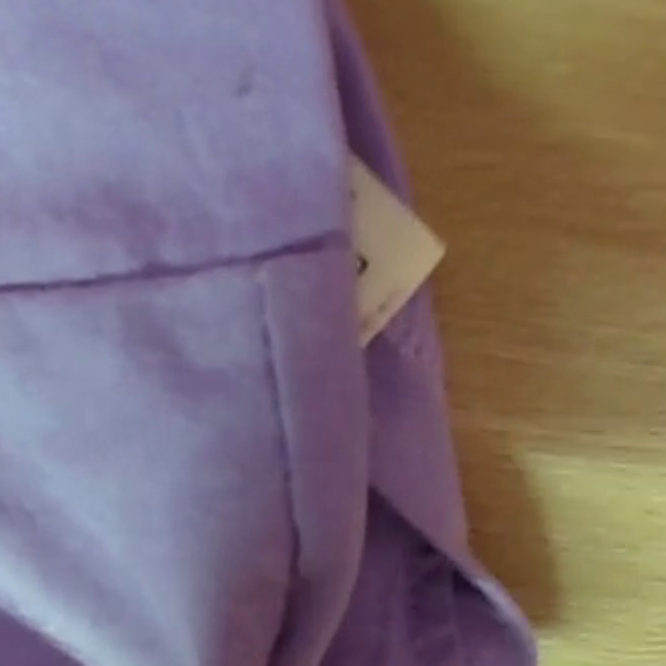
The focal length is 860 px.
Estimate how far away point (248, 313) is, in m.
0.107
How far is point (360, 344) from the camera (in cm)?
10.5
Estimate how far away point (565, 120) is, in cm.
9.3
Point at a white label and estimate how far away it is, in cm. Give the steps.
Pixel: (390, 252)
Endpoints: (354, 251), (444, 246)
Apparent size = sqrt((444 - 354)^2 + (251 - 246)^2) = 90 px
Physical size: about 1.1 cm
Depth = focal length * physical size / apparent size = 860 * 1.1 / 90 = 10.5 cm
